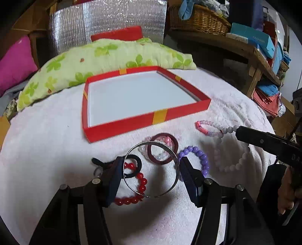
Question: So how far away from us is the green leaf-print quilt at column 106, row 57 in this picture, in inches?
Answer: 13.8

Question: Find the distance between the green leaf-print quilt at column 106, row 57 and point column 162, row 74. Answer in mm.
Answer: 229

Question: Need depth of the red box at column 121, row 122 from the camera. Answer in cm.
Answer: 17.1

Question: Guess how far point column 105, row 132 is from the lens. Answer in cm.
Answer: 17.0

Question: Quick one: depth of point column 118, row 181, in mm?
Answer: 96

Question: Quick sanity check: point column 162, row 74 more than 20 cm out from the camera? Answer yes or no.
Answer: Yes.

